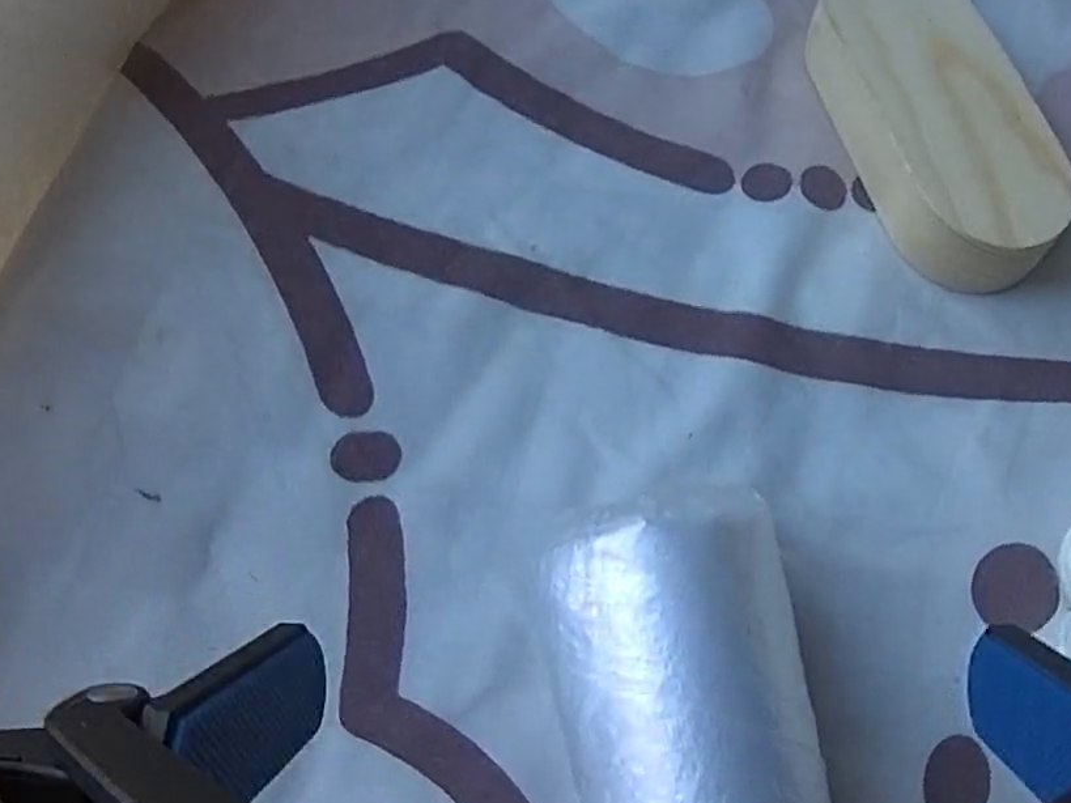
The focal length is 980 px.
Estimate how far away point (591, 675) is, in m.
0.162
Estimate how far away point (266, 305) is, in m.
0.218
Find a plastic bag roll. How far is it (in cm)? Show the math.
Location: (666, 611)
Edges: (566, 731), (804, 683)
Size in pixels = √((804 − 566)² + (731 − 683)²) = 243 px
Physical size ≈ 4.3 cm
Distance from the camera = focal length × physical size ÷ size in pixels = 980 × 4.3 ÷ 243 = 17.3 cm
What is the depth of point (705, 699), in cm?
15.9
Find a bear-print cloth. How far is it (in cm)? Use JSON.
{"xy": [470, 216], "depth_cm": 22.7}
